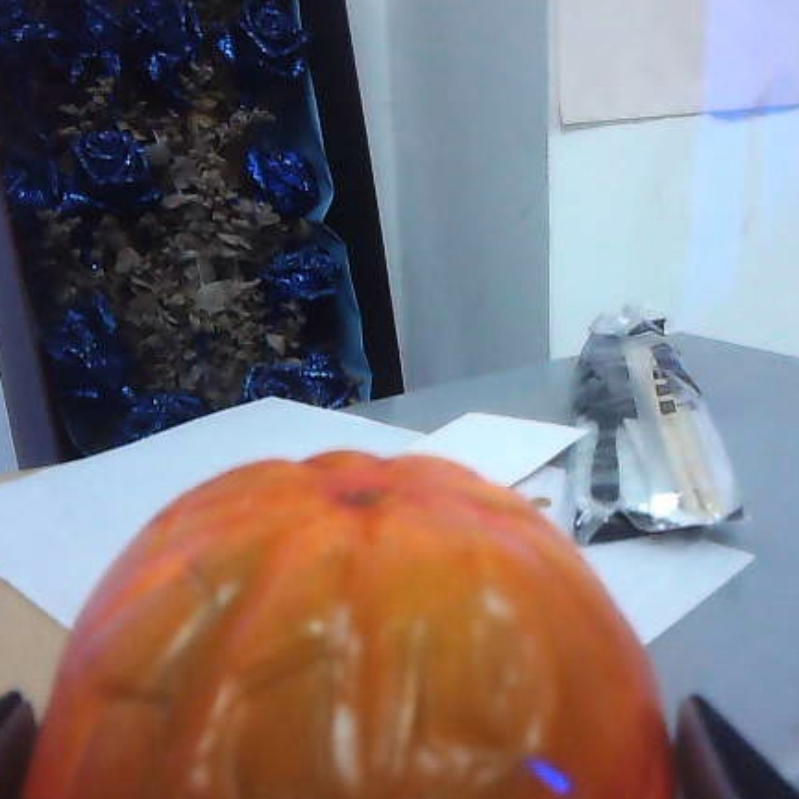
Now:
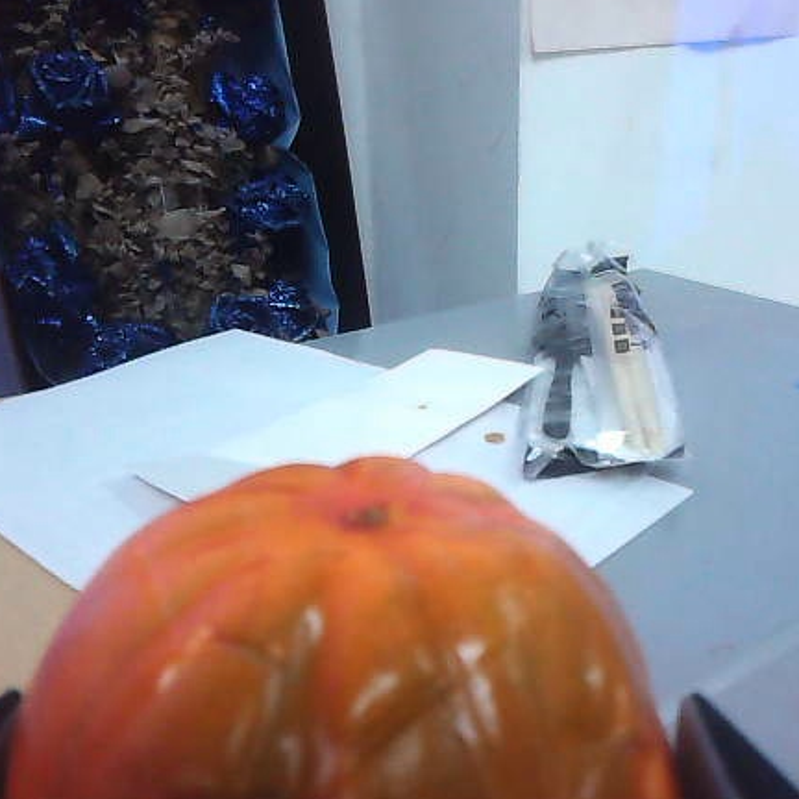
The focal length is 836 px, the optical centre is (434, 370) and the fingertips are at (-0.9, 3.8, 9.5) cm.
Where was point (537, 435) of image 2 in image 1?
[585, 498]
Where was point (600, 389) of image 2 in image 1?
[647, 450]
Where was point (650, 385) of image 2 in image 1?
[699, 445]
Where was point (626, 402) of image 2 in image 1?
[676, 463]
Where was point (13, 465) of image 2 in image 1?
[49, 534]
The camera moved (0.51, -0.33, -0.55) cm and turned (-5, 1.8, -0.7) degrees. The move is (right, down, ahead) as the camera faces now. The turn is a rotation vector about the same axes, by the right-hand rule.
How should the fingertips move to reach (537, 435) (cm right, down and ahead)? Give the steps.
Match in image 1: (585, 498)
Lens distortion: small
With the camera's turn undone = (585, 498) rotated by (5, -1.8, 0.7) degrees = (556, 425)
Shift in x = 556 - 537 = 19 px
Pixels from centre = 556 - 434 = 122 px
Depth = (focal length * move right - pixels from centre * move ahead) / shift = (836 * 0.51 - 122 * (-0.55)) / 19 = (426.36 - (-67.1)) / 19 = 493.46 / 19 = 26.0 cm
Right of the camera = (x - centre x) * depth / focal length = (537 - 434) * 26.0 / 836 = 3.2 cm
Down from the camera = (y - centre y) * depth / focal length = (435 - 370) * 26.0 / 836 = 2.0 cm
Offset = (right, down, depth) - fingertips = (3.2, 2.0, 26.0) - (-0.9, 3.8, 9.5) = (4.1, -1.8, 16.5) cm
If I closed now, would that point be between the fingertips? no
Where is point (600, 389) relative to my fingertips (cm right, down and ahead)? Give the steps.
Match in image 1: (647, 450)
Lens distortion: small
With the camera's turn undone = (647, 450) rotated by (5, -1.8, 0.7) degrees = (618, 379)
Shift in x = 618 - 600 = 18 px
Pixels from centre = 618 - 434 = 184 px
Depth = (focal length * move right - pixels from centre * move ahead) / shift = (836 * 0.51 - 184 * (-0.55)) / 18 = (426.36 - (-101.2)) / 18 = 527.56 / 18 = 29.3 cm
Right of the camera = (x - centre x) * depth / focal length = (600 - 434) * 29.3 / 836 = 5.8 cm
Down from the camera = (y - centre y) * depth / focal length = (389 - 370) * 29.3 / 836 = 0.7 cm
Offset = (right, down, depth) - fingertips = (5.8, 0.7, 29.3) - (-0.9, 3.8, 9.5) = (6.7, -3.1, 19.8) cm
If I closed now, would that point be between the fingertips? no
